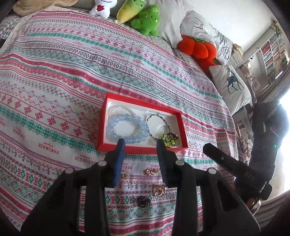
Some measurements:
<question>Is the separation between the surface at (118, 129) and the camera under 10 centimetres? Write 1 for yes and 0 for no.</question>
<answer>0</answer>
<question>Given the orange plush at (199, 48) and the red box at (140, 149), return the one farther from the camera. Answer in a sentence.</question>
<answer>Between the orange plush at (199, 48) and the red box at (140, 149), the object deeper in the scene is the orange plush.</answer>
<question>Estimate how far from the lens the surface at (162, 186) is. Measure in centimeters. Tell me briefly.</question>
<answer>The surface at (162, 186) sits 20 centimetres from the camera.</answer>
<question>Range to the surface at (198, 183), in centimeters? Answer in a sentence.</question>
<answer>Along the camera's viewing axis, the surface at (198, 183) is 7 centimetres out.</answer>
